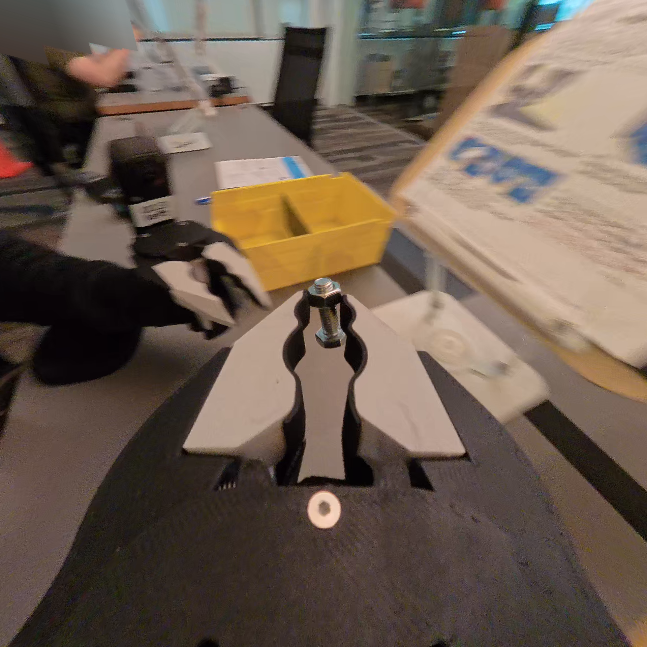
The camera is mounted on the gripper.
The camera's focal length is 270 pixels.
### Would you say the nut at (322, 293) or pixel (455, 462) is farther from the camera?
Farther: the nut at (322, 293)

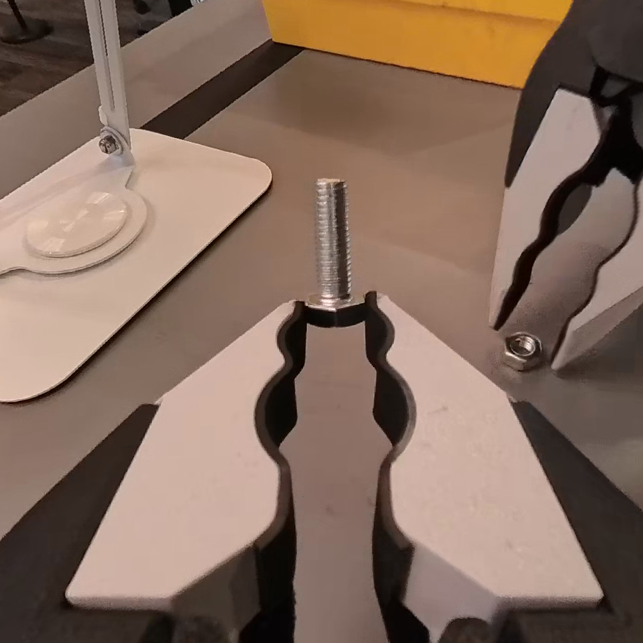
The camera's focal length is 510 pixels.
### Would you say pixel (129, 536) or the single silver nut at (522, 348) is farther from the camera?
Farther: the single silver nut at (522, 348)

